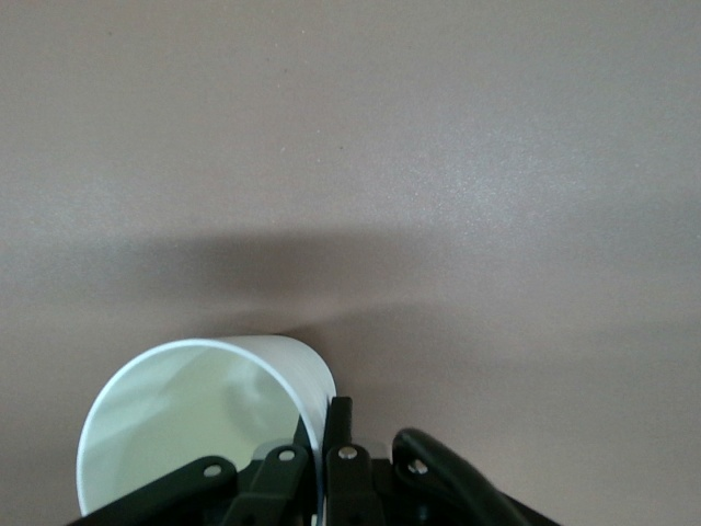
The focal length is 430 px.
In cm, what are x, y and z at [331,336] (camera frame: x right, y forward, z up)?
(-1.0, 19.8, -3.4)

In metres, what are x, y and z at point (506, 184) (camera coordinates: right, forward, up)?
(0.068, 0.188, 0.036)

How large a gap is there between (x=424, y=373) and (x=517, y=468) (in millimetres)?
64

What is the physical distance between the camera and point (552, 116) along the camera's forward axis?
185mm

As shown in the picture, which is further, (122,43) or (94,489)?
(122,43)

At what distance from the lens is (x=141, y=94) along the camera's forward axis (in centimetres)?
19.4

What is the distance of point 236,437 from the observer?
0.199 meters

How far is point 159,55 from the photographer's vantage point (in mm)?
192

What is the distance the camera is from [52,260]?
0.664 ft

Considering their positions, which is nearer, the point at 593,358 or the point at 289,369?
the point at 289,369

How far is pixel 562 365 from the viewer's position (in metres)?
0.193

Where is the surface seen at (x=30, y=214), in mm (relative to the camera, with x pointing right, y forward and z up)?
(-155, 201, 24)

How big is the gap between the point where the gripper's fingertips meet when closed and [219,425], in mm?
60

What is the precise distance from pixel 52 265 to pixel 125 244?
3.9 centimetres

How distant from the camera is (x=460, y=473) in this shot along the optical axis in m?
0.106

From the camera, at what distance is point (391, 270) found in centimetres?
19.4

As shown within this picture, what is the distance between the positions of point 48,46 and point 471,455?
27.4 cm

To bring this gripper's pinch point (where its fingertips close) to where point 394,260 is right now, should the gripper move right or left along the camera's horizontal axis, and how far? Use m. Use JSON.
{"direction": "right", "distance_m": 0.030}

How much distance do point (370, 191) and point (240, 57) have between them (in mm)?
84

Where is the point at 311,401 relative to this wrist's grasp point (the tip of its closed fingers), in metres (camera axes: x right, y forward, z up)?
(-0.003, -0.023, 0.014)

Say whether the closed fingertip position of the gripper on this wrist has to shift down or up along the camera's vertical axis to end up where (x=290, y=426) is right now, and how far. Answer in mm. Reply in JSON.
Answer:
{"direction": "down", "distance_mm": 19}

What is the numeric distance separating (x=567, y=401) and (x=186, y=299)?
0.605 ft

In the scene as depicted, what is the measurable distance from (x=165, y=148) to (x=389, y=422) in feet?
0.542

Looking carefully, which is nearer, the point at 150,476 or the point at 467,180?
the point at 150,476

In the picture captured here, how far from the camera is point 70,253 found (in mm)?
202
